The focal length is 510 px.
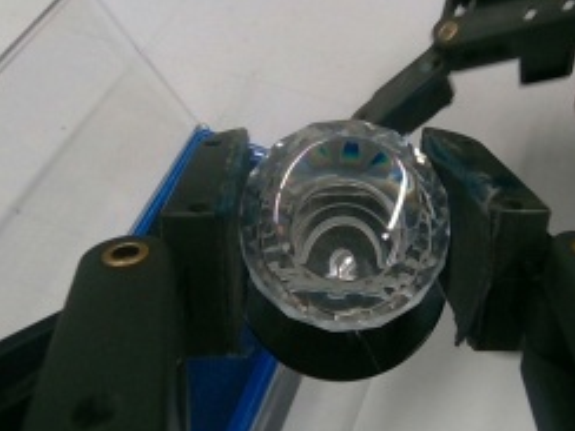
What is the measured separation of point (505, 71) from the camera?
27.5 centimetres

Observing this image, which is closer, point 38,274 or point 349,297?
point 349,297

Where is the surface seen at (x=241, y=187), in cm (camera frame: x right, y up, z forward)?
(-0.9, 0.5, 9.7)

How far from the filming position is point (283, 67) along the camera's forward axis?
29.1 centimetres

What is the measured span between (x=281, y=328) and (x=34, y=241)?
0.602 feet

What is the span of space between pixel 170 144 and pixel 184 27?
91 millimetres

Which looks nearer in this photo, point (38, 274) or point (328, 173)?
point (328, 173)

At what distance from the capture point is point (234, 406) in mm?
188

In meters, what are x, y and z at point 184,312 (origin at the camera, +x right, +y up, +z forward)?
(-0.016, -0.015, 0.083)

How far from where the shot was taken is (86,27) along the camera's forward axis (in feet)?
0.67

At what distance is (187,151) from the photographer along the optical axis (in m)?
0.24

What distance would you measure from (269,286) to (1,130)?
0.15 meters

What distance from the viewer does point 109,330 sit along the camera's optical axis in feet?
0.21

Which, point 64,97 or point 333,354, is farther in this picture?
point 64,97

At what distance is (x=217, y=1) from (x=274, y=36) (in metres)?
0.05

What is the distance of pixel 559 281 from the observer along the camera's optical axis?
0.07 m

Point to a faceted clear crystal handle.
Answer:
[345, 224]

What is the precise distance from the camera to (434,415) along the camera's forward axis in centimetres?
19.3
